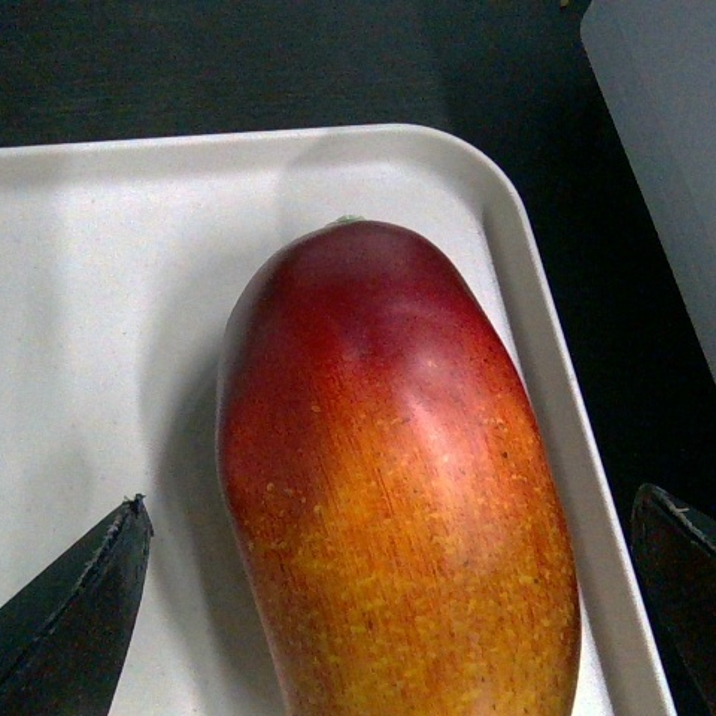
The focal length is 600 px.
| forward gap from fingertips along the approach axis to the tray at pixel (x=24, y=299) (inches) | 2.7 |
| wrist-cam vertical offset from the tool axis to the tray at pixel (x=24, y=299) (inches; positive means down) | -0.3 |
